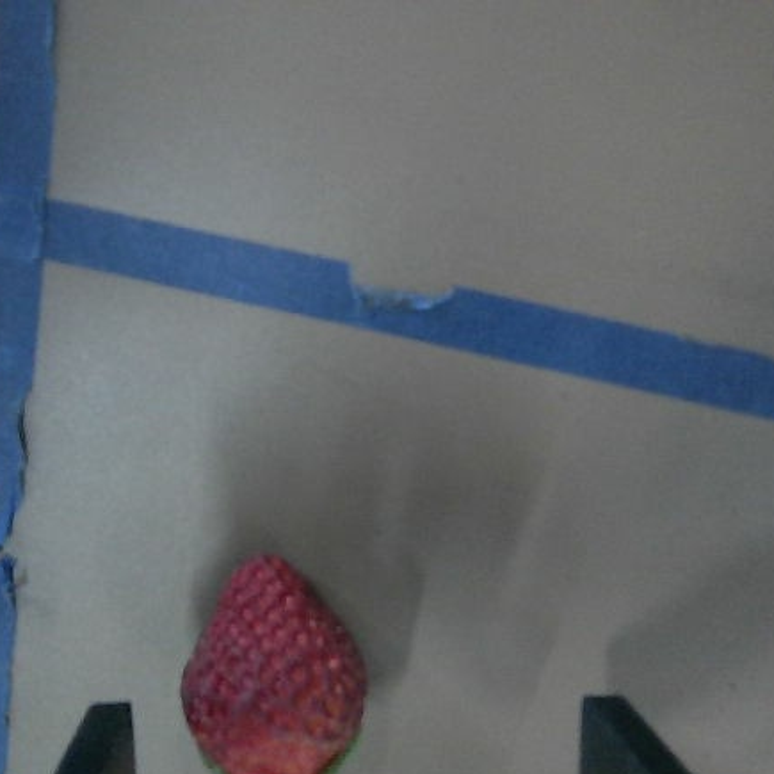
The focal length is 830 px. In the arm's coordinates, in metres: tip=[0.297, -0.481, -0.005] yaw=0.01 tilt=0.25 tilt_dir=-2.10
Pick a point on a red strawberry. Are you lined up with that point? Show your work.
Red strawberry: at (274, 680)
Where the gripper would land: (354, 720)
Error right in the picture ≈ -0.011 m
Error up in the picture ≈ 0.027 m
Picture right, in the arm's axes = (cos(yaw), sin(yaw)) = (cos(0.01), sin(0.01)) = (1.000, 0.010)
Picture up, in the arm's axes = (-sin(yaw), cos(yaw)) = (-0.010, 1.000)
Move = error right × picture right + error up × picture up = -0.011 × (1.000, 0.010) + 0.027 × (-0.010, 1.000) = (-0.011, 0.027) m
Target = tip + move = (0.297, -0.481) + (-0.011, 0.027) = (0.286, -0.454) m
Distance to move = √((-0.011)² + 0.027²) = 0.029 m
Lined up (within 0.02 m)? 0.029 ≥ 0.02, so no
